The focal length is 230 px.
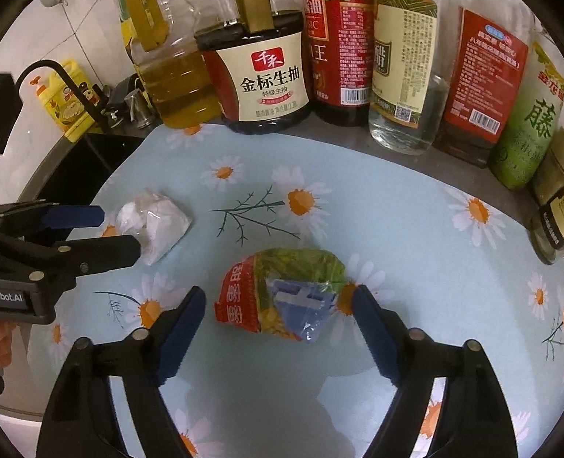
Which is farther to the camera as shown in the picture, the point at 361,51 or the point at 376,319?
the point at 361,51

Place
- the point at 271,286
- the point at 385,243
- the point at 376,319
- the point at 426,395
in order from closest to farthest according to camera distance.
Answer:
1. the point at 426,395
2. the point at 376,319
3. the point at 271,286
4. the point at 385,243

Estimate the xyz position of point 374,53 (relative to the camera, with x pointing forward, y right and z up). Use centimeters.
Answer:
(12.6, 7.4, 13.9)

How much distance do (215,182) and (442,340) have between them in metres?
0.206

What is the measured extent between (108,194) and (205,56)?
0.190m

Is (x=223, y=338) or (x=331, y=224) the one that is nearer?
(x=223, y=338)

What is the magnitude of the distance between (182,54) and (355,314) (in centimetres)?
27.6

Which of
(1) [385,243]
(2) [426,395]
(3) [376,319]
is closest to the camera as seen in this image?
(2) [426,395]

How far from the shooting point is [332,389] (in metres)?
0.096

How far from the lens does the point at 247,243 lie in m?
0.149

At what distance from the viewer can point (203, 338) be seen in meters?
0.120

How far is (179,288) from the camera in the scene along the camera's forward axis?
13.9cm

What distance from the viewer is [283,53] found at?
0.139m

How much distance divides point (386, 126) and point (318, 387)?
7.49 inches

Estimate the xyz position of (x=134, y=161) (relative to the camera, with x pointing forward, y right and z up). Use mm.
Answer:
(229, -184, 85)

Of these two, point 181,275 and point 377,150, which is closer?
point 181,275

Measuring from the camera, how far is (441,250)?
124mm

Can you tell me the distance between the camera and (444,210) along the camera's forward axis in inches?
5.43

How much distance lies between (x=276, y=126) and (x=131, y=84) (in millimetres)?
380

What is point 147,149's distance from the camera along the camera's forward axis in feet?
0.778

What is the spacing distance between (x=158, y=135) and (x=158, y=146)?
0.099ft

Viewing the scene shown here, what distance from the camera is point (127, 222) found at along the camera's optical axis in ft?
0.403

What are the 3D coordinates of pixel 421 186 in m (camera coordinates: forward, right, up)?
(0.151, 0.111, 0.034)
